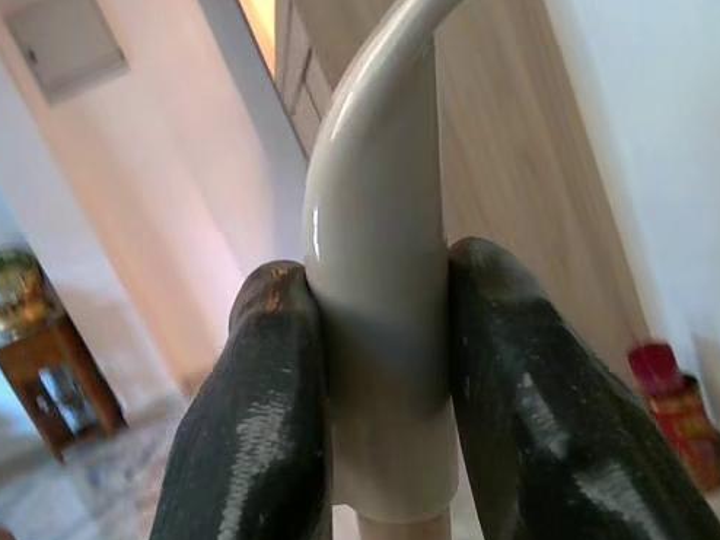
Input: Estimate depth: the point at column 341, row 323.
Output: 3.3 in
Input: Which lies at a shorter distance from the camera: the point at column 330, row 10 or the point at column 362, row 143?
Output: the point at column 362, row 143
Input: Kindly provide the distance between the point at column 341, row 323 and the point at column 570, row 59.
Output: 46.8 in
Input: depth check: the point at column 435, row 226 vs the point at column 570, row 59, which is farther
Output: the point at column 570, row 59
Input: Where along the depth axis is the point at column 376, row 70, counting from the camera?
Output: 2.7 in
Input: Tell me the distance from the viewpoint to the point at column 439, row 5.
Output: 2.7 in
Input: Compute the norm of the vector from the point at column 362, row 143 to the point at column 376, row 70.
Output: 0.3 in
